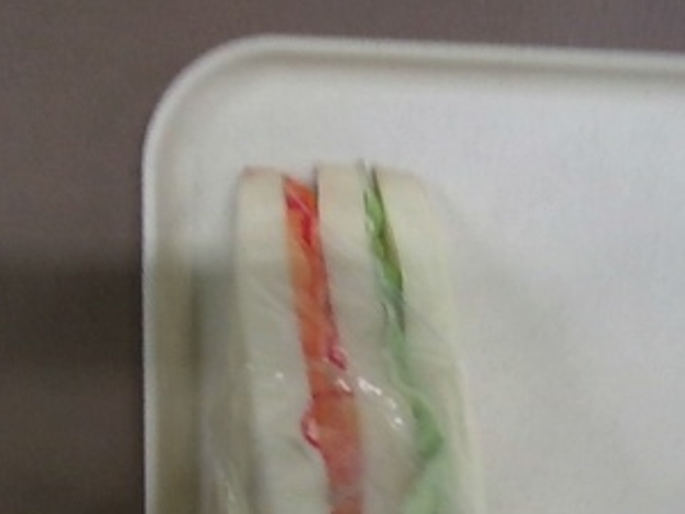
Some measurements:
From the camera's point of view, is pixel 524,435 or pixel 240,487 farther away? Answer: pixel 524,435
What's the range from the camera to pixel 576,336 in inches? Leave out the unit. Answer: 9.6
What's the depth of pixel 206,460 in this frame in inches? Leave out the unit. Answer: 9.8
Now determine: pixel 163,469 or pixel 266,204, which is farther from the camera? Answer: pixel 163,469
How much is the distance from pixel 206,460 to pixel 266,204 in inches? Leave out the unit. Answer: 3.7
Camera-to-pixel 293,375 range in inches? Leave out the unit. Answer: 6.6
